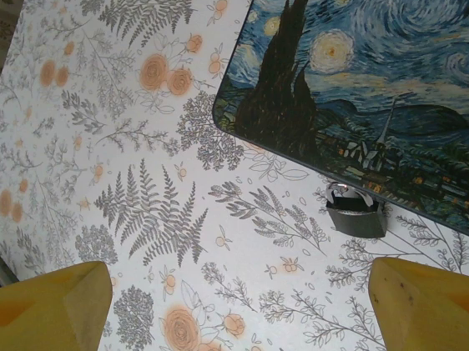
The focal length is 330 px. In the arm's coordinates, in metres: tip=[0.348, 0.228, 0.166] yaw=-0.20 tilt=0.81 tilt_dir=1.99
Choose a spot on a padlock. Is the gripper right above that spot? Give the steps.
Padlock: pixel (356, 213)
Spot straight below the gripper: (352, 239)
Gap right in the picture ≈ 0.008 m
Gap up in the picture ≈ 0.017 m
Picture right, in the arm's axes = (cos(yaw), sin(yaw)) = (cos(-0.20), sin(-0.20)) = (0.980, -0.199)
Picture up, in the arm's axes = (-sin(yaw), cos(yaw)) = (0.199, 0.980)
Move = gap right × picture right + gap up × picture up = 0.008 × (0.980, -0.199) + 0.017 × (0.199, 0.980) = (0.011, 0.015) m
Goal = tip + move = (0.348, 0.228) + (0.011, 0.015) = (0.359, 0.243) m
Distance to move = √(0.011² + 0.015²) = 0.019 m
Lined up (within 0.02 m)? 0.019 < 0.02, so yes
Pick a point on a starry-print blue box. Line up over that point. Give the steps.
Starry-print blue box: pixel (384, 59)
Spot straight below the gripper: (352, 239)
Gap right in the picture ≈ 0.036 m
Gap up in the picture ≈ 0.088 m
Picture right, in the arm's axes = (cos(yaw), sin(yaw)) = (cos(-0.20), sin(-0.20)) = (0.980, -0.199)
Picture up, in the arm's axes = (-sin(yaw), cos(yaw)) = (0.199, 0.980)
Move = gap right × picture right + gap up × picture up = 0.036 × (0.980, -0.199) + 0.088 × (0.199, 0.980) = (0.053, 0.079) m
Goal = tip + move = (0.348, 0.228) + (0.053, 0.079) = (0.401, 0.307) m
Distance to move = √(0.053² + 0.079²) = 0.095 m
Lined up already (within 0.02 m)? 0.095 ≥ 0.02, so no
